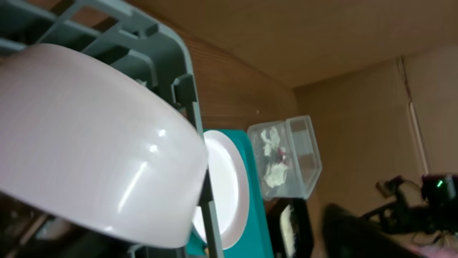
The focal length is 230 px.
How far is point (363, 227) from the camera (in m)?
0.071
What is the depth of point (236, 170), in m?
0.466
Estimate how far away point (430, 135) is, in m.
0.915
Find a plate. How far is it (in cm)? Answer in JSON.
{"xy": [227, 171], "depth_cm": 44.1}
